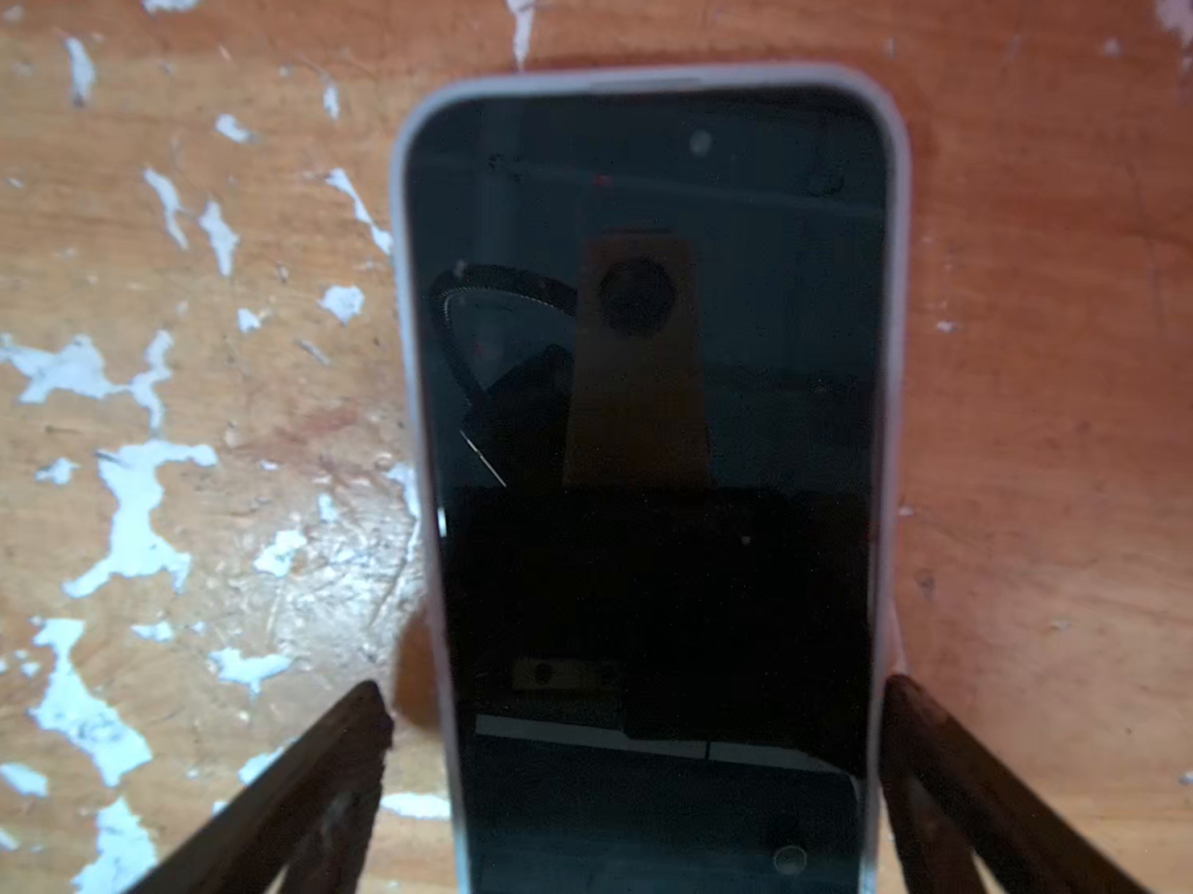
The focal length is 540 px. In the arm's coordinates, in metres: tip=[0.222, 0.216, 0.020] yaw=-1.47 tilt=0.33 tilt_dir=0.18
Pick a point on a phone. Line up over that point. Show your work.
Phone: pixel (650, 228)
Spot straight below the gripper: (629, 695)
Error right in the image ≈ 0.004 m
Error up in the image ≈ 0.076 m
Image right, in the arm's axes = (cos(yaw), sin(yaw)) = (cos(-1.47), sin(-1.47)) = (0.101, -0.995)
Image up, in the arm's axes = (-sin(yaw), cos(yaw)) = (0.995, 0.101)
Move = error right · image right + error up · image up = 0.004 · (0.101, -0.995) + 0.076 · (0.995, 0.101) = (0.076, 0.004) m
New position = tip + move = (0.222, 0.216) + (0.076, 0.004) = (0.298, 0.220) m
Distance to move = √(0.076² + 0.004²) = 0.076 m
Lined up to begin with (within 0.02 m)? 0.076 ≥ 0.02, so no
